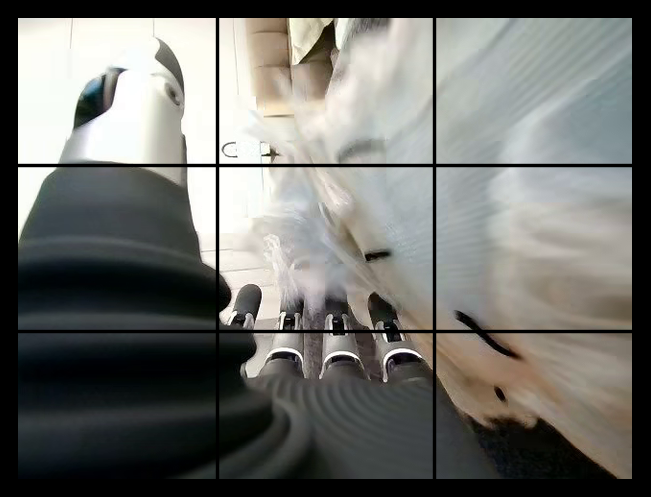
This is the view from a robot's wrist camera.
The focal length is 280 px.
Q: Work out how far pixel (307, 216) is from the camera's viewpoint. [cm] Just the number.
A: 13.8
